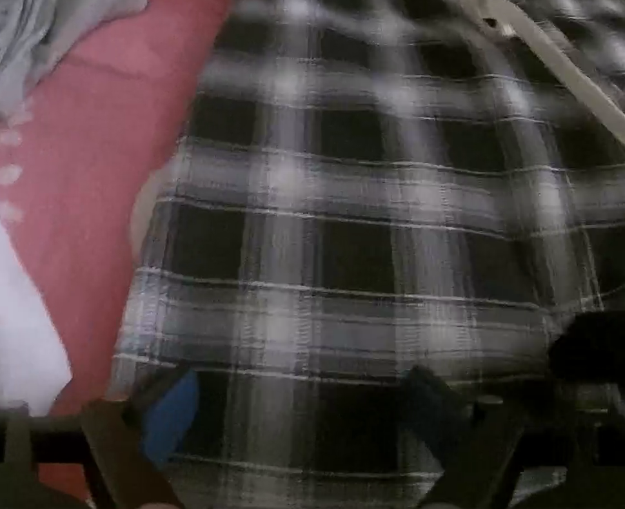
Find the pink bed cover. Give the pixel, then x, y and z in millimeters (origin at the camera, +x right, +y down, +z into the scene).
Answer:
(117, 35), at (-125, -142, 272)

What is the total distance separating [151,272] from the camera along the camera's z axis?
18.4 centimetres

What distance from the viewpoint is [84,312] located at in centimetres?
18.1

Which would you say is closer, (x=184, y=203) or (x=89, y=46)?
(x=184, y=203)

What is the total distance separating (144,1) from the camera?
0.949ft

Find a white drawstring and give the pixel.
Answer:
[581, 79]

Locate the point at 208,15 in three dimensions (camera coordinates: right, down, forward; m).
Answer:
(-0.070, -0.162, 0.295)

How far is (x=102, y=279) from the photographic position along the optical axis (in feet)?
0.621

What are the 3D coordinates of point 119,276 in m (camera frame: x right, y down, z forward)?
(-0.080, 0.009, 0.191)

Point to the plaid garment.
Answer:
(361, 182)

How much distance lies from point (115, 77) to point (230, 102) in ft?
0.264

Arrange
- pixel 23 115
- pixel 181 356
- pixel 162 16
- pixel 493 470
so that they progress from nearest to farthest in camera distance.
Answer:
pixel 493 470
pixel 181 356
pixel 23 115
pixel 162 16

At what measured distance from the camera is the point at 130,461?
2.92 inches

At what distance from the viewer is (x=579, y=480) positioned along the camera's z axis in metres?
0.063

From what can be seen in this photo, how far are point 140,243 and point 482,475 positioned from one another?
0.170 meters

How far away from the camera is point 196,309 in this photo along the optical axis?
17.8 centimetres

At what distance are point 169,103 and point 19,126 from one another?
0.283 feet

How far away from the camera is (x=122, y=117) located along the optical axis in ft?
0.777

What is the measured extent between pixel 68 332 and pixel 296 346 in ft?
0.302

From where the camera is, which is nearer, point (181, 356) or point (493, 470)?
point (493, 470)
